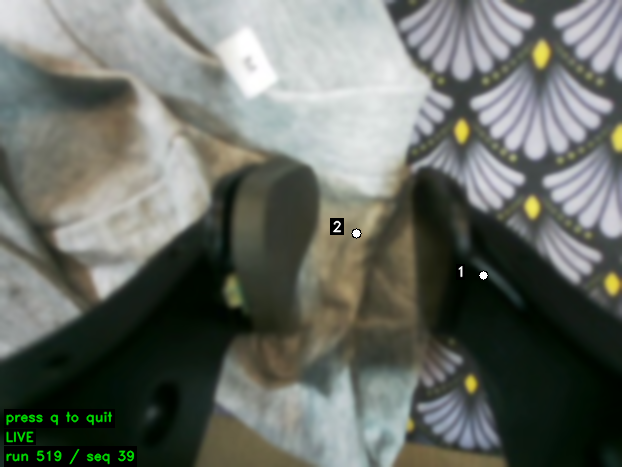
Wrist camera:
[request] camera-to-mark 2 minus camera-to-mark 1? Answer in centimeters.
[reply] Roughly 2.9 cm
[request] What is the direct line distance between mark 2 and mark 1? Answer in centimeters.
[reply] Roughly 3.6 cm
